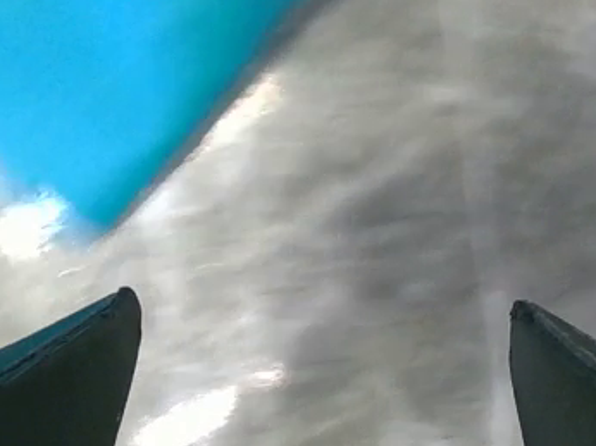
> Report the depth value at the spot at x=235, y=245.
The depth is 0.221 metres.
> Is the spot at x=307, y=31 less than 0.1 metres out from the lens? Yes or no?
no
